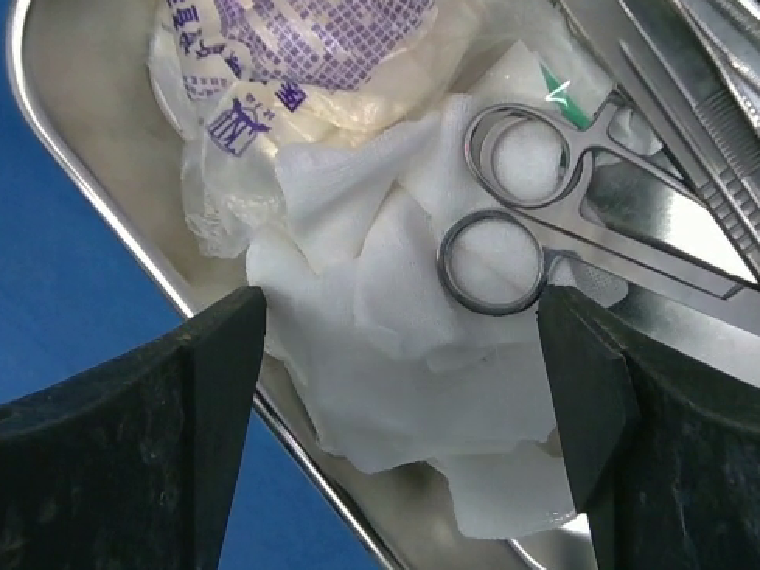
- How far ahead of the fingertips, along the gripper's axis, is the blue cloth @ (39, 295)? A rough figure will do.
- 4 centimeters.
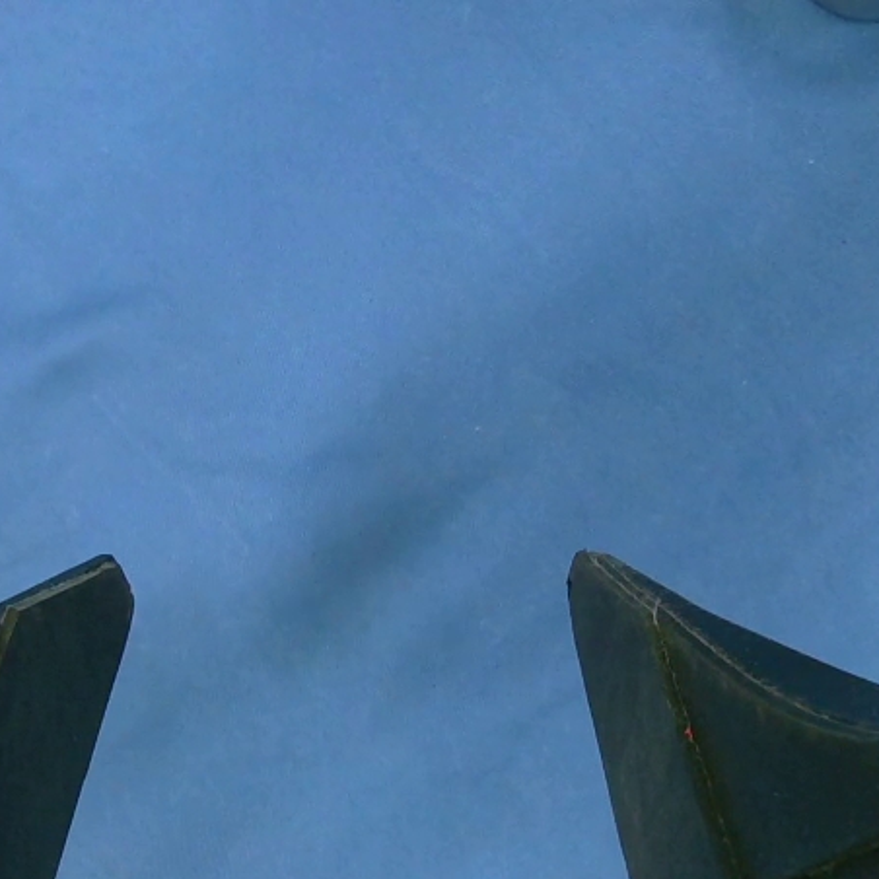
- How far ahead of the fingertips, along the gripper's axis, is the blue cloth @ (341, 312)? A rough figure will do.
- 10 centimeters.
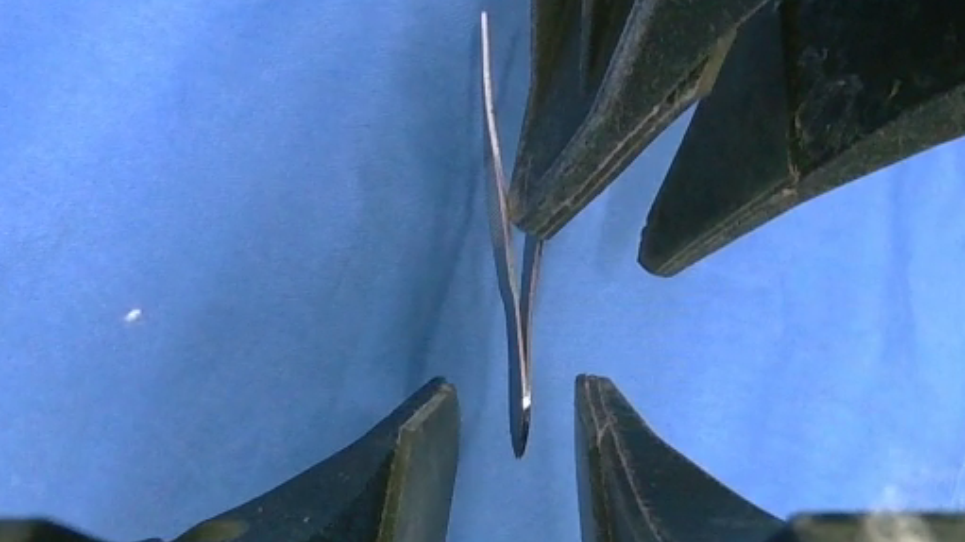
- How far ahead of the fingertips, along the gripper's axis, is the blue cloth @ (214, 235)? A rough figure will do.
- 4 centimeters.
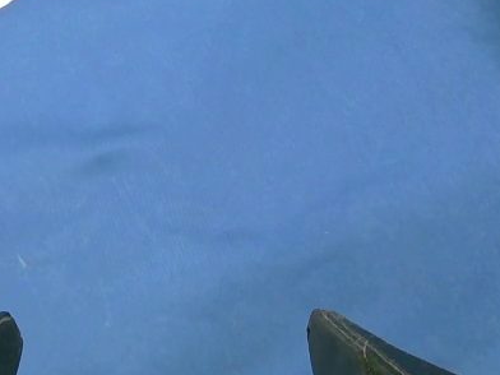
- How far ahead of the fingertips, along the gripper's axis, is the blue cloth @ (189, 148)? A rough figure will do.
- 15 centimeters.
